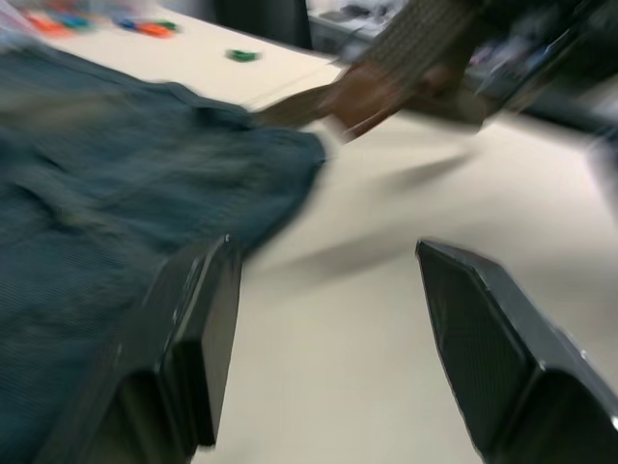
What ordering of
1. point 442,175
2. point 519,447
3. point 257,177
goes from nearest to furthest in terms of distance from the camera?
point 519,447 < point 257,177 < point 442,175

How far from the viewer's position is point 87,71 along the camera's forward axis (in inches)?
15.09

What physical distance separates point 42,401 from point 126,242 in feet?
0.268

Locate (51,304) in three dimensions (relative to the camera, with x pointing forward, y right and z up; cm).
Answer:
(16.0, -10.8, -3.1)

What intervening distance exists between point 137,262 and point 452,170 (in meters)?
0.299

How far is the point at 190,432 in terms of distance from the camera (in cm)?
6.3

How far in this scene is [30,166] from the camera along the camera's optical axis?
227mm

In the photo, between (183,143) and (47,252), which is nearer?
(47,252)

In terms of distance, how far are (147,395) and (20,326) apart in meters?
0.134

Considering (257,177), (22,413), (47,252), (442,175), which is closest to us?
(22,413)

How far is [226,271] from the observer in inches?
2.99

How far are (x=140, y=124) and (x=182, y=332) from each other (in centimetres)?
29.4

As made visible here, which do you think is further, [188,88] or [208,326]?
[188,88]

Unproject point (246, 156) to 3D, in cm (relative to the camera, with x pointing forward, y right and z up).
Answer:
(27.2, -4.3, 5.4)

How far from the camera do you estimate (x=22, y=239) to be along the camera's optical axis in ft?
0.592

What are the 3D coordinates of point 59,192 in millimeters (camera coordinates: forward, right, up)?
(212, -139, 22)

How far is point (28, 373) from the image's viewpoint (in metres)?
0.138

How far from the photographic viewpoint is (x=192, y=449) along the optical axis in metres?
0.065

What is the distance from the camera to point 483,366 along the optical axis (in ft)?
0.214

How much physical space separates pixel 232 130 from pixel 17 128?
146mm

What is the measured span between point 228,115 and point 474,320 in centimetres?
26.6

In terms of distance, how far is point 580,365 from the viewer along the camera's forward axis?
0.177 ft
